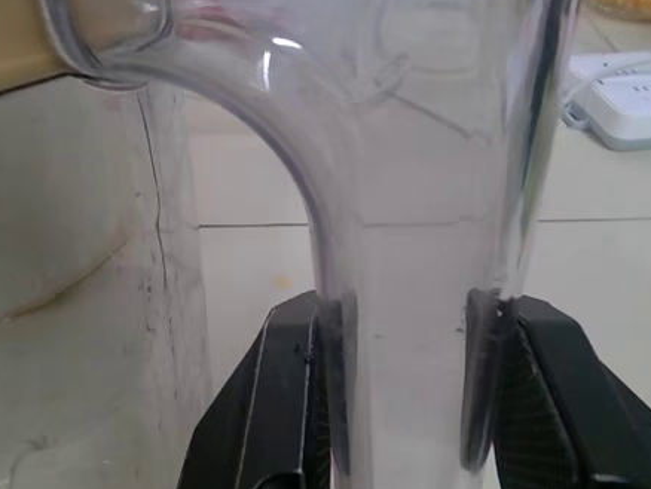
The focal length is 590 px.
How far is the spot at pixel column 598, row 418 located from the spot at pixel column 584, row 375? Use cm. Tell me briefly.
About 0.6 centimetres apart.
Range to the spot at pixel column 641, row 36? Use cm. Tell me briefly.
I'd say 49.9 centimetres.
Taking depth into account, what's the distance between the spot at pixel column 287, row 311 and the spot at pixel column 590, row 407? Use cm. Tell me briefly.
Estimated: 3.8 centimetres.
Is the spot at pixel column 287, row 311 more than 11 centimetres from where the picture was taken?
no
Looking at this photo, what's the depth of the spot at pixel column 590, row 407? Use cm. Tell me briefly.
Roughly 6.5 centimetres.
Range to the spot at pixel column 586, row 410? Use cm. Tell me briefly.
About 6.4 centimetres from the camera.
